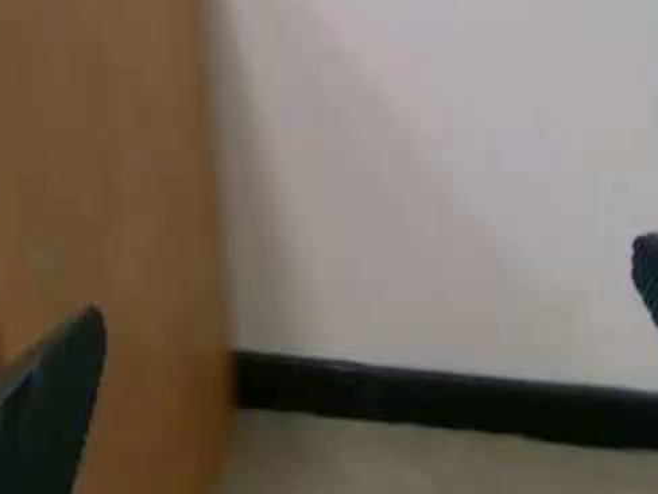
Prompt: The spot at <119, 440> and the spot at <209, 301>: which of them is farther from the lens? Reply in plain English.
Response: Measured from the camera, the farther of the spot at <119, 440> and the spot at <209, 301> is the spot at <209, 301>.

Prompt: So how far away from us is the spot at <614, 319> in this picture? Reply in plain English.
Response: Looking through the camera, the spot at <614, 319> is about 0.600 meters away.

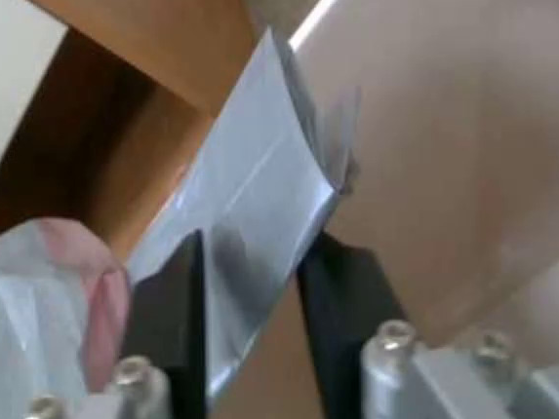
Prompt: The spot at <72, 16> and the spot at <18, 162>: which of them is farther from the lens? Reply in plain English.
Response: Measured from the camera, the farther of the spot at <72, 16> and the spot at <18, 162> is the spot at <18, 162>.

Prompt: So how far away from us is the spot at <378, 302> in this picture? Reply in plain English.
Response: Looking through the camera, the spot at <378, 302> is about 0.102 meters away.

